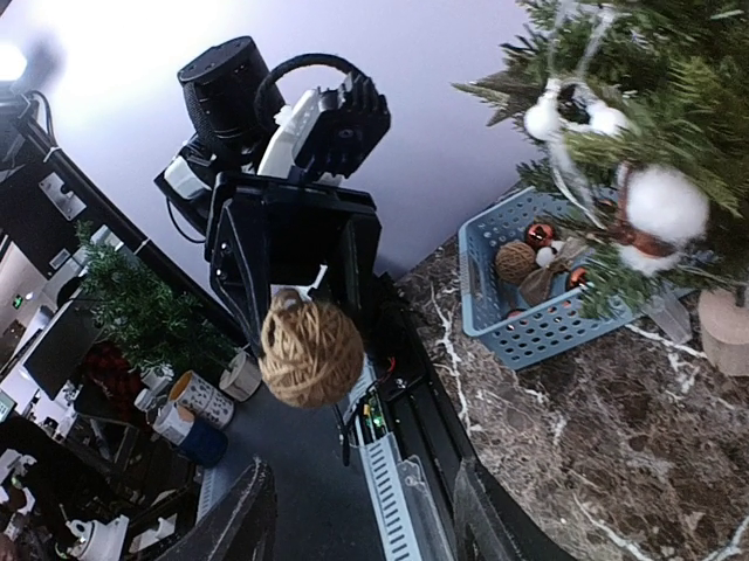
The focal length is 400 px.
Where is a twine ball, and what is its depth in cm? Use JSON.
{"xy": [313, 345], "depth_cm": 17.2}
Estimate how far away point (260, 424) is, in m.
0.669
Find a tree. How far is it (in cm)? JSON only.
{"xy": [693, 108], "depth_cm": 9.4}
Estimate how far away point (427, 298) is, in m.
0.620
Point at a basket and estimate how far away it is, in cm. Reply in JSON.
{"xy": [547, 330], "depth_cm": 35.6}
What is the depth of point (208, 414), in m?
0.723
